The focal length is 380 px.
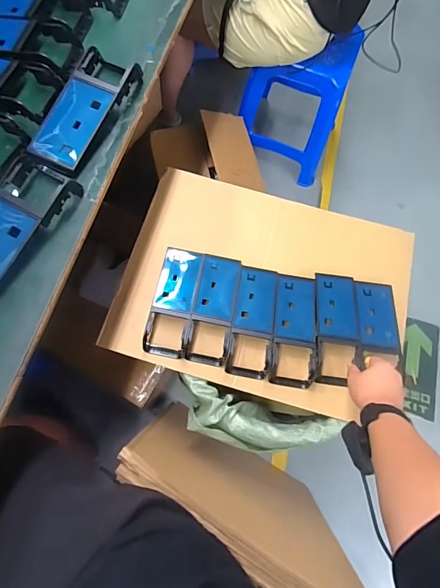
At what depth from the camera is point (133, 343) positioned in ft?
2.339

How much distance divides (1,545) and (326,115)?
121.3cm

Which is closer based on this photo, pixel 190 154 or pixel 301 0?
pixel 301 0

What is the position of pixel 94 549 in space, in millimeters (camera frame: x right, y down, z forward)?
(-140, 282, 436)

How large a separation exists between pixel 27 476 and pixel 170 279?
39.2cm

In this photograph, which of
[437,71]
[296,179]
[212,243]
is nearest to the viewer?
[212,243]

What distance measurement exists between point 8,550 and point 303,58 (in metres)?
1.141

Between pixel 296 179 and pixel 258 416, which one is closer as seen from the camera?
pixel 258 416

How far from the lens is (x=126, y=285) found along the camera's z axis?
738 mm

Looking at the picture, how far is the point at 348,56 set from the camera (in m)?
1.066

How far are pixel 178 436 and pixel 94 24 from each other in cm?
77.6

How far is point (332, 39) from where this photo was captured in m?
1.027

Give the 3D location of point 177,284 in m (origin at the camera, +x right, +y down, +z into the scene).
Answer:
(-0.085, -0.019, 0.742)

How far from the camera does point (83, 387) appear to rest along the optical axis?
42.79 inches

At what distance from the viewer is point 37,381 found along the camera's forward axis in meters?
0.956

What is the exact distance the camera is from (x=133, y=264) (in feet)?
2.468

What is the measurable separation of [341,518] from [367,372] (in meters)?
0.731

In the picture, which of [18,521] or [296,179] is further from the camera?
[296,179]

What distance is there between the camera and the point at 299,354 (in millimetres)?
731

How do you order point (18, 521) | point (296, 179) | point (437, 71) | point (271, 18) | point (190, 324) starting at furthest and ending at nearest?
point (437, 71) → point (296, 179) → point (271, 18) → point (190, 324) → point (18, 521)

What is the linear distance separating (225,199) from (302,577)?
64.4 cm

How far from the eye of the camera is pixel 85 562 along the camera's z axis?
0.425 metres

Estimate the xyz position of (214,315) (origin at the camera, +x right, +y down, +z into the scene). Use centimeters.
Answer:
(-1.0, 4.0, 71.7)
